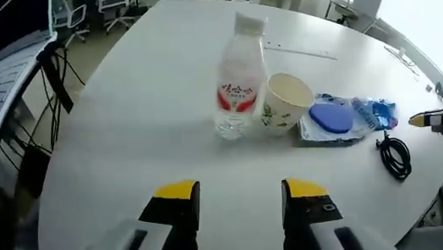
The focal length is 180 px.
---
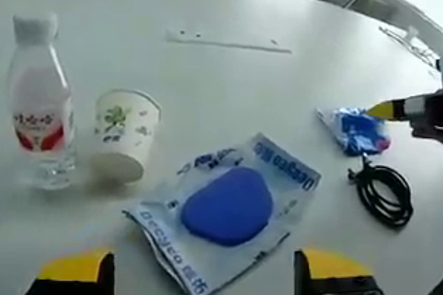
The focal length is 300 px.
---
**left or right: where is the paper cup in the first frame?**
right

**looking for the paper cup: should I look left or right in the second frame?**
left

